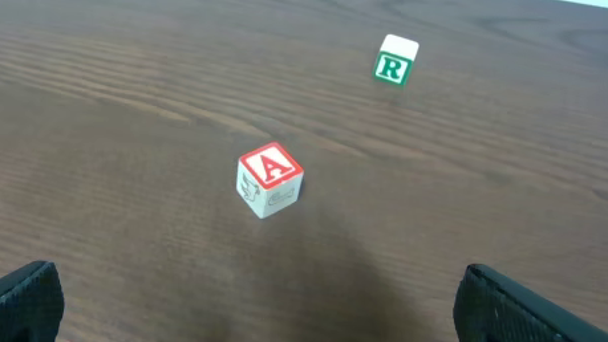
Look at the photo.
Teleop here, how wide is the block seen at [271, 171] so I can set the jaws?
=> 4.2 centimeters
